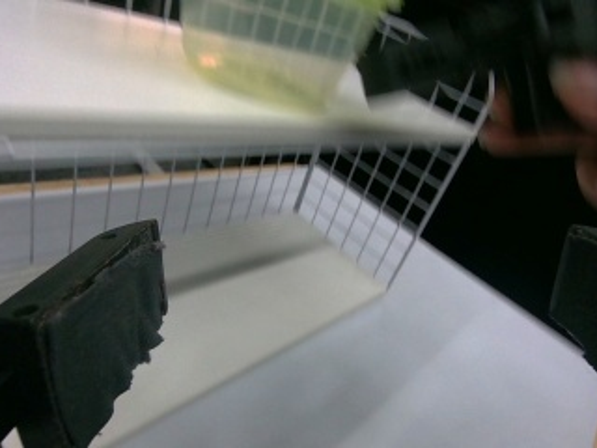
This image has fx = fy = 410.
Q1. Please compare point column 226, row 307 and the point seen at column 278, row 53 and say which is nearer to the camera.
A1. the point seen at column 278, row 53

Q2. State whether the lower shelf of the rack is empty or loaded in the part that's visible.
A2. The visible part of the lower shelf is empty.

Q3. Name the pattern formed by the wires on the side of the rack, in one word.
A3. Grid

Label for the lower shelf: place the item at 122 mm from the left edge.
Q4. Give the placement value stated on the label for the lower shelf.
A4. The label gives a value of 122 mm.

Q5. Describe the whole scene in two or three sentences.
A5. A white wire rack with two pale shelves stands on a light surface, with a translucent yellow-green container on the upper shelf. Dark gripper fingers show at the left and right edges, and a blurry hand and dark object are at the upper right. The background on the right is very dark.

